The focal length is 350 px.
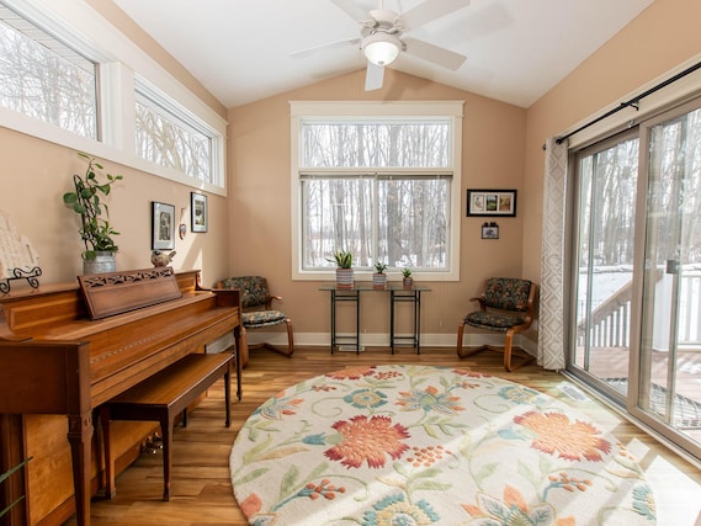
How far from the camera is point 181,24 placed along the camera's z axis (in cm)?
271

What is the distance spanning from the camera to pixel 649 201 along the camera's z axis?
2.39 meters

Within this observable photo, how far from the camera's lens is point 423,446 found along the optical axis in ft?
7.07

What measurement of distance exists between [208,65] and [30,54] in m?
1.58

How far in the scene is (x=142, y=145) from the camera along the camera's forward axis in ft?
9.36

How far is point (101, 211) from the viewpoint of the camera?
2296 millimetres

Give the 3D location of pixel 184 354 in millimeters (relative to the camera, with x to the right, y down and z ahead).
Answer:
(-943, 519, 2038)

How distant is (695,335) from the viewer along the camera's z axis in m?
2.15

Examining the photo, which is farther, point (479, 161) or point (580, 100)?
point (479, 161)

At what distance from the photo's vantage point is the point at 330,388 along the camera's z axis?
9.97ft

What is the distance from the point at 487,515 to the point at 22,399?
1.97 m

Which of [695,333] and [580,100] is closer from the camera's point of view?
[695,333]

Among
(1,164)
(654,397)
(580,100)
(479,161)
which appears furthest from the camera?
(479,161)

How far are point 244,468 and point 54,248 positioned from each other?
5.23 ft

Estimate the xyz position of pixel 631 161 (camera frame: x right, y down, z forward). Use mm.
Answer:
(2195, -788, 2674)

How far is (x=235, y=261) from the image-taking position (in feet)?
14.3

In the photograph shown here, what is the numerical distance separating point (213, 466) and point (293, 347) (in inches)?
84.8

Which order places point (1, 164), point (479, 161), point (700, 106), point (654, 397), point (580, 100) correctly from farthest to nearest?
point (479, 161) → point (580, 100) → point (654, 397) → point (700, 106) → point (1, 164)

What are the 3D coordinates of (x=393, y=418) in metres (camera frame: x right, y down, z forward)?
(0.31, 1.11, 2.50)

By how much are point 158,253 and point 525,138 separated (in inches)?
161

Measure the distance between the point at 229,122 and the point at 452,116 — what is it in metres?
2.67

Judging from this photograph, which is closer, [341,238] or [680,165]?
[680,165]

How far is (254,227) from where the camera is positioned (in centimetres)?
434
